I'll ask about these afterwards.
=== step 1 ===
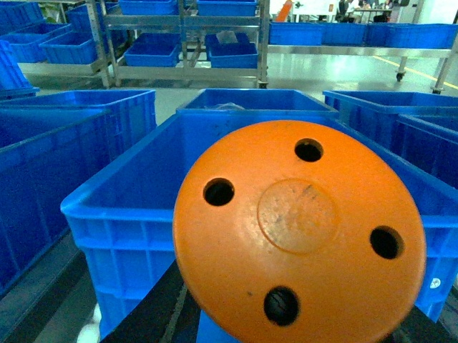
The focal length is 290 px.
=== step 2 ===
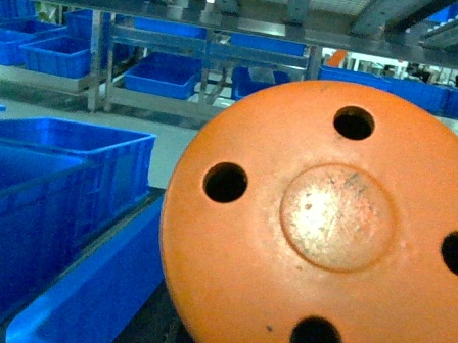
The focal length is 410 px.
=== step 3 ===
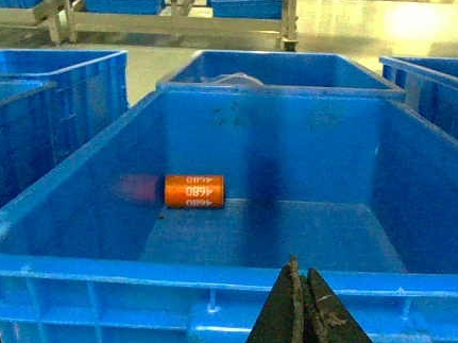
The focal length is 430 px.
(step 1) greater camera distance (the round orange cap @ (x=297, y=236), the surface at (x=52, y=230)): the surface at (x=52, y=230)
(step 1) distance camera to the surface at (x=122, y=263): 21.7 centimeters
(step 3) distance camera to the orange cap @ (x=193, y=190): 57.6 centimeters
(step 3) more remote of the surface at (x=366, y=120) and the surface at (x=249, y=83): the surface at (x=249, y=83)
